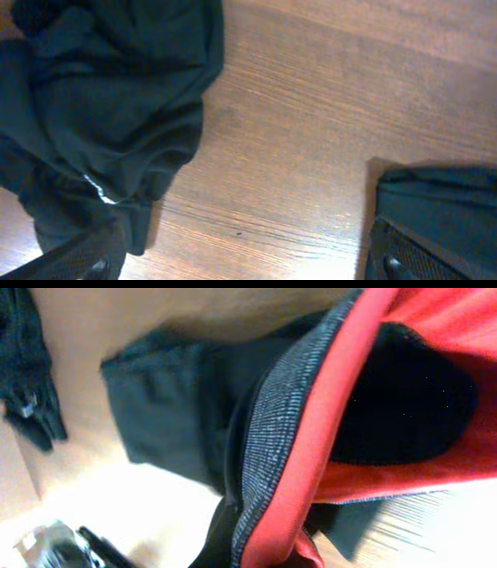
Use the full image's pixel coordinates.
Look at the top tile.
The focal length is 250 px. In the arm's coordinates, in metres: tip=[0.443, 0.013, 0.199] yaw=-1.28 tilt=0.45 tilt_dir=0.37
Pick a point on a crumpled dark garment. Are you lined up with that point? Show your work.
Crumpled dark garment: at (108, 101)
Where the gripper would land: (255, 167)
Offset right in the image ≈ -0.134 m
Offset up in the image ≈ 0.067 m
Image right, in the arm's axes = (cos(yaw), sin(yaw)) = (cos(-1.28), sin(-1.28)) = (0.287, -0.958)
Image up, in the arm's axes = (-sin(yaw), cos(yaw)) = (0.958, 0.287)
Move = offset right · image right + offset up · image up = -0.134 · (0.287, -0.958) + 0.067 · (0.958, 0.287) = (0.026, 0.148) m
New position = tip + move = (0.443, 0.013) + (0.026, 0.148) = (0.469, 0.161) m
Length of the move = √(0.026² + 0.148²) = 0.150 m
Lined up (within 0.02 m)? 0.150 ≥ 0.02, so no
